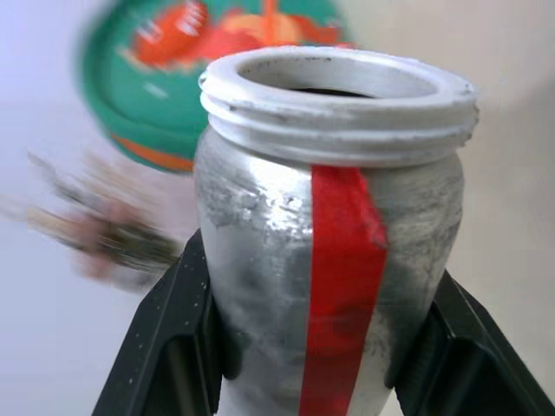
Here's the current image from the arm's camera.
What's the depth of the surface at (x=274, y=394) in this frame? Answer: Close to 2.5 in.
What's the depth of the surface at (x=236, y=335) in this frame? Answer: Close to 2.5 in.
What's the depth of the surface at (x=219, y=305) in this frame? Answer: Close to 2.5 in.
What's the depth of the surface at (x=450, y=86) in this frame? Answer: Close to 2.4 in.
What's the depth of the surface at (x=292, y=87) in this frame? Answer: Close to 2.8 in.
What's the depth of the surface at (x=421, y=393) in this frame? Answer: Close to 2.5 in.
